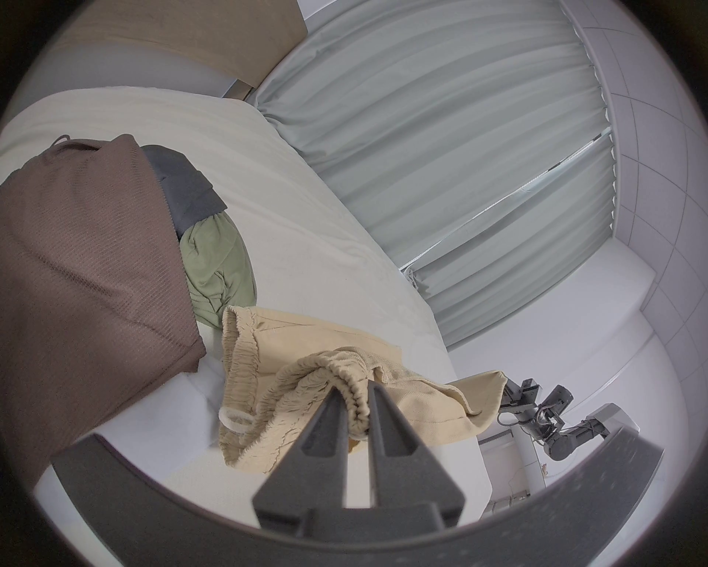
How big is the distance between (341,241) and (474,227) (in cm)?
105.6

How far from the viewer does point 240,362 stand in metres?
0.147

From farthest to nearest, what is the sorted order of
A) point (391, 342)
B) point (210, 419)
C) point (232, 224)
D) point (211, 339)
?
point (391, 342), point (232, 224), point (211, 339), point (210, 419)

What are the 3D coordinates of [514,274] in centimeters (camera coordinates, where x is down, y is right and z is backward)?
(-8.7, 147.3, -143.8)

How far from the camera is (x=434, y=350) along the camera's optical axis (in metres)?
0.951

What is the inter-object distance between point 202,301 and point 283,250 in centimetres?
20.3

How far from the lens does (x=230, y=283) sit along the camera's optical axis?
186 millimetres

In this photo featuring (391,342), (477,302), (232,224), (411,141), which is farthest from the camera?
(477,302)

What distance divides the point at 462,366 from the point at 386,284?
175.3 cm

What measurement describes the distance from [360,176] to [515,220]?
114.8 centimetres

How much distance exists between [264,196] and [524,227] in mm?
1694

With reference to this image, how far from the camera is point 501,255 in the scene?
1306 millimetres

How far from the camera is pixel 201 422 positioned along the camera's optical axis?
4.02 inches

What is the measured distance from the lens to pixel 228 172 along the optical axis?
30.8 cm

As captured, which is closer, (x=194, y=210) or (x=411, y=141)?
(x=194, y=210)

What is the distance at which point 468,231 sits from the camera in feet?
3.915

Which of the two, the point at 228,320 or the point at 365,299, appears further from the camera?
the point at 365,299

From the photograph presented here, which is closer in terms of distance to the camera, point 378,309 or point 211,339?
point 211,339

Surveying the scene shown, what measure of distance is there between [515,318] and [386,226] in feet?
5.937

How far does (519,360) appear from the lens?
154.4cm

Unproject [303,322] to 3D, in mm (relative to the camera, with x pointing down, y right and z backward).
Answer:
(55, -73, -268)

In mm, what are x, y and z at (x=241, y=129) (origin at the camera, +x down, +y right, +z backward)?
(-495, -360, -453)

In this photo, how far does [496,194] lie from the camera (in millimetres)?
1021
